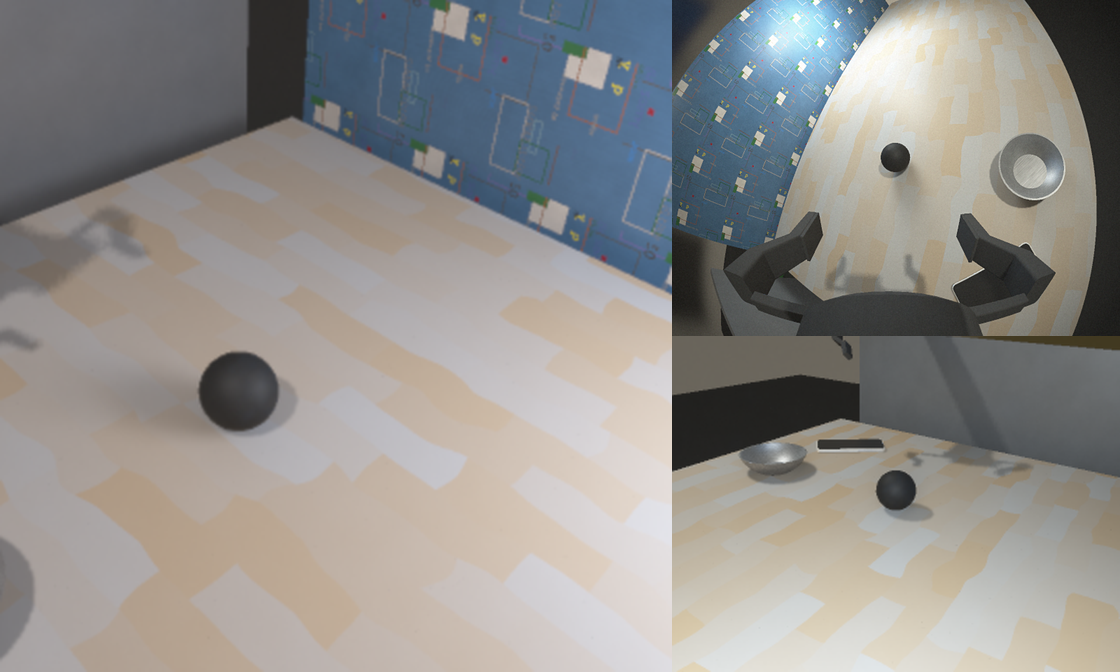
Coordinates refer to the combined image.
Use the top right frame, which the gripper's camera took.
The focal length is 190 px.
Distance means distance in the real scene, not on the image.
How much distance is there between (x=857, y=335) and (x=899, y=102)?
569mm

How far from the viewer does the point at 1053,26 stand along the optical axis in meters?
1.190

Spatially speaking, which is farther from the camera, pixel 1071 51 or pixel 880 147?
pixel 1071 51

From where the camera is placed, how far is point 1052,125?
1.000ft

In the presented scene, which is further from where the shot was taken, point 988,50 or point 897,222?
point 988,50

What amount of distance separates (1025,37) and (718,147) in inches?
42.32

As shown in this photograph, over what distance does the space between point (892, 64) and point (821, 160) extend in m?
0.451

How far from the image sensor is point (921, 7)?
2.726ft

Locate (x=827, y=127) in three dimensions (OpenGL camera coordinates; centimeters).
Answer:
(-26.6, 15.5, -69.4)

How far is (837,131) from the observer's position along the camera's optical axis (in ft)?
2.121

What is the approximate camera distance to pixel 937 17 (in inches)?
27.40

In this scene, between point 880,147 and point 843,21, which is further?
point 843,21

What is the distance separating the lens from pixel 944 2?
75.5 cm

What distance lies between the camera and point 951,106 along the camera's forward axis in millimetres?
452

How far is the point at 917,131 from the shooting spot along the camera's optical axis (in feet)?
1.545

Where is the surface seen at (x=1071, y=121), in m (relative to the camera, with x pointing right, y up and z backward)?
(0.380, 0.101, -0.281)

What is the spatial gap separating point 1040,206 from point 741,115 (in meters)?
0.876
